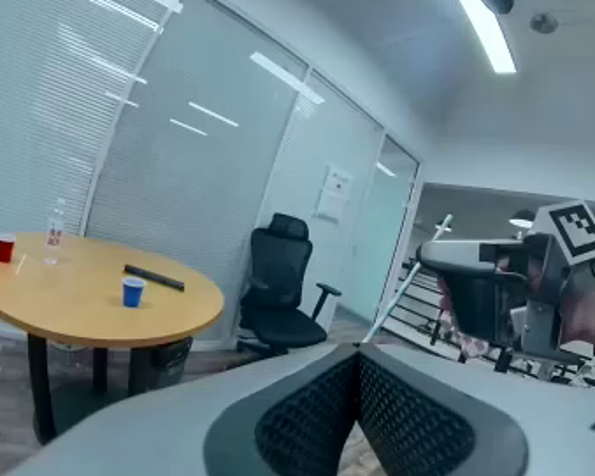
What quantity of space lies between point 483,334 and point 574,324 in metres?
0.09

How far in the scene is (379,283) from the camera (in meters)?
3.24

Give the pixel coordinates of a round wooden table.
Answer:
(72, 301)

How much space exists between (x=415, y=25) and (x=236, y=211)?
260.1 cm

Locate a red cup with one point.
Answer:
(6, 252)

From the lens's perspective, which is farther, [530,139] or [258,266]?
[530,139]

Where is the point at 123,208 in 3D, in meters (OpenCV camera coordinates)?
(-1.056, -0.158, 1.513)

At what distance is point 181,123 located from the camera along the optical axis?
5.155 ft

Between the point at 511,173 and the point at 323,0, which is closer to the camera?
the point at 323,0

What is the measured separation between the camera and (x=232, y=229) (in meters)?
1.95

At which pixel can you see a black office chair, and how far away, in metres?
[278, 290], 2.051 metres

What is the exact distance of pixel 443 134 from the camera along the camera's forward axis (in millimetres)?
3099

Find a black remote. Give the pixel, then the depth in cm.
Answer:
[153,278], 107.1 cm

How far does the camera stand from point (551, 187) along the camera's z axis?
1984mm

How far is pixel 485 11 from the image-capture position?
110.5 centimetres

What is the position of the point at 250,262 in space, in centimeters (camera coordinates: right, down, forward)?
(-36.9, 19.2, 209.3)

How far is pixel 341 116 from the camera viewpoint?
2255mm

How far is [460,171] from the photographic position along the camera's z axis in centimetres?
285.4

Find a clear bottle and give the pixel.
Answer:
[55,229]

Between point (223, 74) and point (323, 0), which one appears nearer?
point (223, 74)

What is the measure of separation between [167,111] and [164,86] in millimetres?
155

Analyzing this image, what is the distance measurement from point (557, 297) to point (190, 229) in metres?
1.88
